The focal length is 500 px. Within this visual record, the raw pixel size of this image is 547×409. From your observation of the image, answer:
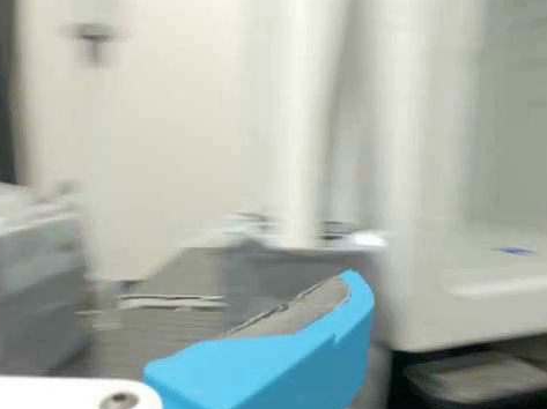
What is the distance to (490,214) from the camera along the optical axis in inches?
23.37

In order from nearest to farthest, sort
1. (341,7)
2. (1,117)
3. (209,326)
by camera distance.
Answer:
(341,7), (209,326), (1,117)

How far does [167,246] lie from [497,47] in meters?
0.691

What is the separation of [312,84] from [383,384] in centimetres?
18.3

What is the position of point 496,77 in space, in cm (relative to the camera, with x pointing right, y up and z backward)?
(26.6, 15.1, -60.5)

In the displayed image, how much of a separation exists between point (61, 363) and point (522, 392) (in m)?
0.315

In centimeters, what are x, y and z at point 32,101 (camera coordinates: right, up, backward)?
(-46.1, 19.8, -99.1)

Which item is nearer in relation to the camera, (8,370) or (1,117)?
(8,370)

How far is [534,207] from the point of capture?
546 millimetres

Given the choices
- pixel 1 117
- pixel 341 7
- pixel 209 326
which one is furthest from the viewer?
pixel 1 117

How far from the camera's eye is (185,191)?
0.994 metres

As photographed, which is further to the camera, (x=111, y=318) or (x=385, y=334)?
(x=111, y=318)

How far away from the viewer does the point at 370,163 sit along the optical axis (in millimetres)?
323

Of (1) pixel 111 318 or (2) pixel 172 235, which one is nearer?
(1) pixel 111 318

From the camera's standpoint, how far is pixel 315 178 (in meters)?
0.269

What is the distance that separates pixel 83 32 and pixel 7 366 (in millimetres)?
211

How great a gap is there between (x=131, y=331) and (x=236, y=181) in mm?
568

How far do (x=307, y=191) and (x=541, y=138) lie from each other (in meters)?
0.395

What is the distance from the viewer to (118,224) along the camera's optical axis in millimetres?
1025

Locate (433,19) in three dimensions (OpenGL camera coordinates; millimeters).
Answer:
(86, 100, -275)

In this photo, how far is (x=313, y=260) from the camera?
0.271m

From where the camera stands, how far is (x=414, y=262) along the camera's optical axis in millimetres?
291

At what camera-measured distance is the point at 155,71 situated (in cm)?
96.2
